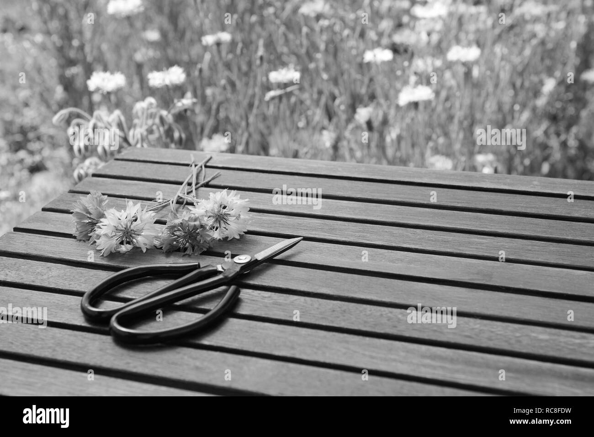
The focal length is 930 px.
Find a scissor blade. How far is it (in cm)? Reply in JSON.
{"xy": [277, 249], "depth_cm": 68.6}
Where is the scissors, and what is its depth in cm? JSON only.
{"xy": [173, 294], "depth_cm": 63.1}
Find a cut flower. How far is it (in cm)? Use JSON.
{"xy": [126, 230], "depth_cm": 70.0}
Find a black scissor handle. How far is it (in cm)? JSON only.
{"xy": [136, 274], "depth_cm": 66.5}
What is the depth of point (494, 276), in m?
0.662
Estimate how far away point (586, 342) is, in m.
0.595
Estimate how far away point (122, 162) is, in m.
0.872
